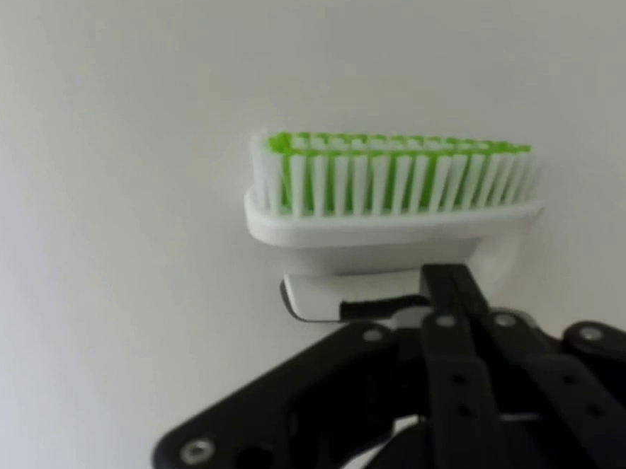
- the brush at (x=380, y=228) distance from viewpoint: 6.5 in
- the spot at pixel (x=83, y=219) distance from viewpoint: 7.2 in
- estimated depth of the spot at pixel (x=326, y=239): 6.5 in
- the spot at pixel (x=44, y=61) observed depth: 6.7 in
